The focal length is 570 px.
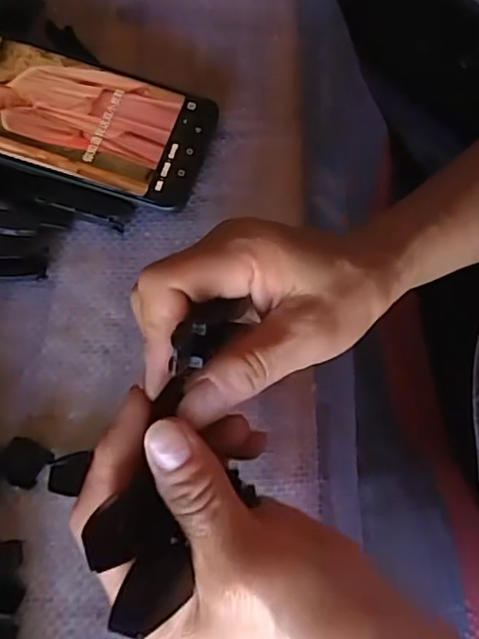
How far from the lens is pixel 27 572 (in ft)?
0.983

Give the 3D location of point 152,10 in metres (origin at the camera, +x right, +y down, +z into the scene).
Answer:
(-0.063, -0.223, 0.382)

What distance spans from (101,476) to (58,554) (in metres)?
0.108

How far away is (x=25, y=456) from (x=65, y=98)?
0.195 m

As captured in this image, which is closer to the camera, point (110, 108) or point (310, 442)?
point (310, 442)

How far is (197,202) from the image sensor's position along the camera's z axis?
336mm

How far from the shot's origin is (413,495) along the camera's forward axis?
0.365m

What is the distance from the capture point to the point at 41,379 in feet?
1.055

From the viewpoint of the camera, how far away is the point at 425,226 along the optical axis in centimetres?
26.8

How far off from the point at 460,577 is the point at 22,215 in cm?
32.6

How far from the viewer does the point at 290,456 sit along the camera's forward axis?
29.5cm

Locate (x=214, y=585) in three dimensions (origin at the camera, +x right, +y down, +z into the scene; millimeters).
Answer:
(-6, 80, 201)

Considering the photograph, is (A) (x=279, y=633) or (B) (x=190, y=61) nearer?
(A) (x=279, y=633)

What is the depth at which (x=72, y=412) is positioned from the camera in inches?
12.32

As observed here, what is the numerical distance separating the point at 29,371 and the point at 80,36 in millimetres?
217

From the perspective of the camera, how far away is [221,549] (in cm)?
19.8

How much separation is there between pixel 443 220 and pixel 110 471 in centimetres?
18.8

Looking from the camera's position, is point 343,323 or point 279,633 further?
point 343,323

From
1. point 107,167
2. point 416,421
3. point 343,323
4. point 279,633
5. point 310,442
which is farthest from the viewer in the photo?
point 416,421

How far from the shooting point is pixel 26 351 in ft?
1.074

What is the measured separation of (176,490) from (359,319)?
0.093m

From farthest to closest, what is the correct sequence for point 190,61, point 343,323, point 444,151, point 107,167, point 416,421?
point 444,151 → point 416,421 → point 190,61 → point 107,167 → point 343,323

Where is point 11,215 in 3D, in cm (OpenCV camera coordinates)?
(-12.4, -6.1, 32.6)
